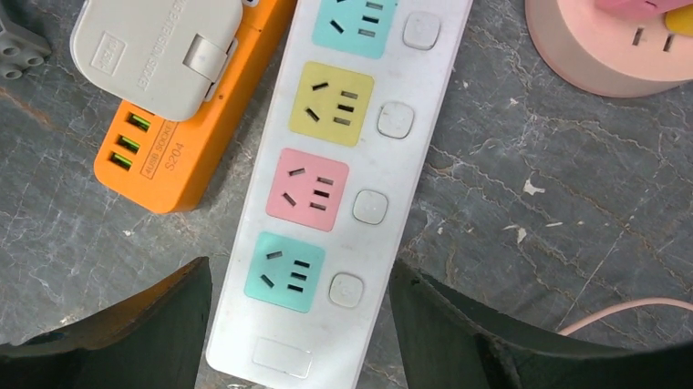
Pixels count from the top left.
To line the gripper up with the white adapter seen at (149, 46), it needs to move six centimetres left.
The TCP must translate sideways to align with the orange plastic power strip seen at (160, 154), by seven centimetres left.
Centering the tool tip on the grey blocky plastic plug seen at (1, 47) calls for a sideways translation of sixteen centimetres left.
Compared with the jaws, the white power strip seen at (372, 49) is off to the right.
